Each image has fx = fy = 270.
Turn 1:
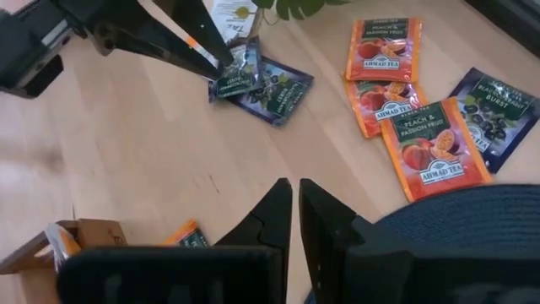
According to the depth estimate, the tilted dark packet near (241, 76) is 30.0 centimeters from the camera.
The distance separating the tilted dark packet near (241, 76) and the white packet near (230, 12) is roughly 9.9 centimeters.
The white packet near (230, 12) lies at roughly 33.9 centimeters from the camera.
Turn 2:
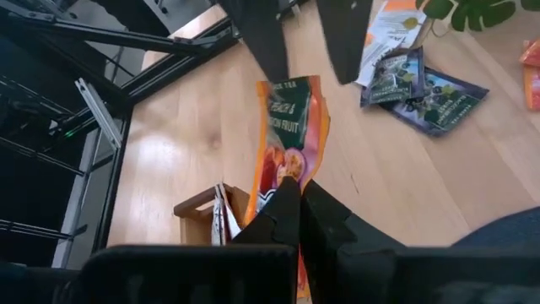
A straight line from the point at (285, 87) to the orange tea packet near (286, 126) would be 1.8 centimeters long.
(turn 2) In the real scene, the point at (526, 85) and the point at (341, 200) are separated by 19.4 centimeters, point to point.
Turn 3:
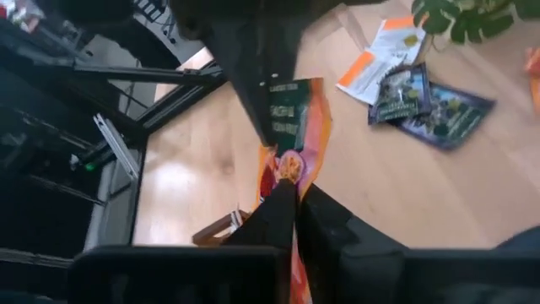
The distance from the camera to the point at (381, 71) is 34.1 centimeters.
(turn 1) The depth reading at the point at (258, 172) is 27.2 centimeters.
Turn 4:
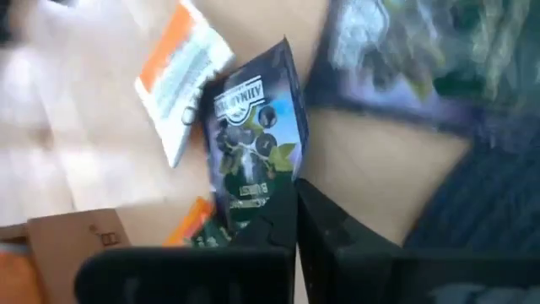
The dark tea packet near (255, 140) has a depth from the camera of 11.9 centimeters.
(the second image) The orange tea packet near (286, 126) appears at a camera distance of 11.2 centimeters.
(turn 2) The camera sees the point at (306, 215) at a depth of 8.3 centimeters.
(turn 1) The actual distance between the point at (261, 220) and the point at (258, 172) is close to 20.1 centimeters.
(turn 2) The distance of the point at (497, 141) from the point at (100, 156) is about 275.2 centimeters.
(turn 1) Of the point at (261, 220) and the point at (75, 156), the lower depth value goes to the point at (261, 220).
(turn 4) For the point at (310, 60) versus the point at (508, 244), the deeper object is the point at (310, 60).
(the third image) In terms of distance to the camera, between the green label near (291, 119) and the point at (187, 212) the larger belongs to the point at (187, 212).
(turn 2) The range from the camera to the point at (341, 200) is 27.9 centimeters.
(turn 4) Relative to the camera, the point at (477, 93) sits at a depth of 8.6 centimeters.
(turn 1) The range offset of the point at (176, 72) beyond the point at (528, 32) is 10.0 centimeters.
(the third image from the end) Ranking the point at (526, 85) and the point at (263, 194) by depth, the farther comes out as the point at (526, 85).
